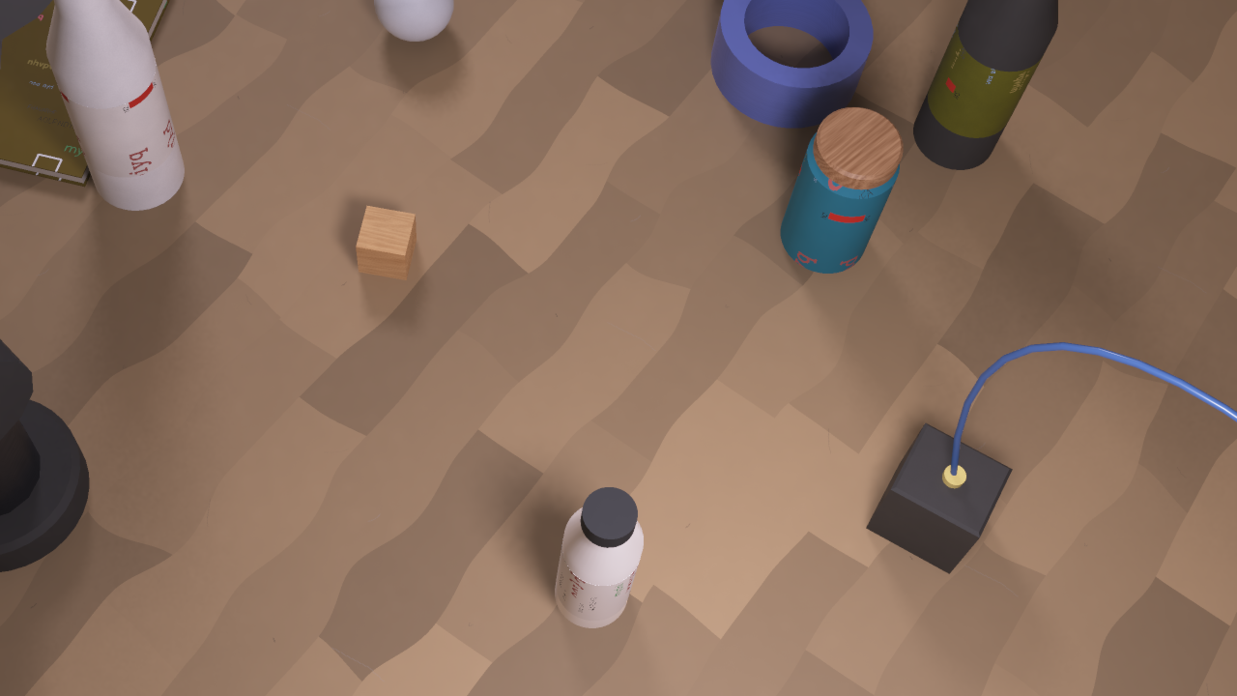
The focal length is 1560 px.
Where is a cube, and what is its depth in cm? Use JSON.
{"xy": [386, 243], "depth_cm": 101.7}
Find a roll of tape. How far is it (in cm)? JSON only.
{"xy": [786, 86], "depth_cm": 108.6}
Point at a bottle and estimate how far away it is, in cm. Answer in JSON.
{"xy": [599, 559], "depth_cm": 85.2}
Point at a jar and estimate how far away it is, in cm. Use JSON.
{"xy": [841, 189], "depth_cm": 98.4}
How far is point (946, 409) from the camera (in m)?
1.035
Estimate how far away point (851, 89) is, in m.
1.122
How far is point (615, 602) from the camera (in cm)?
90.9
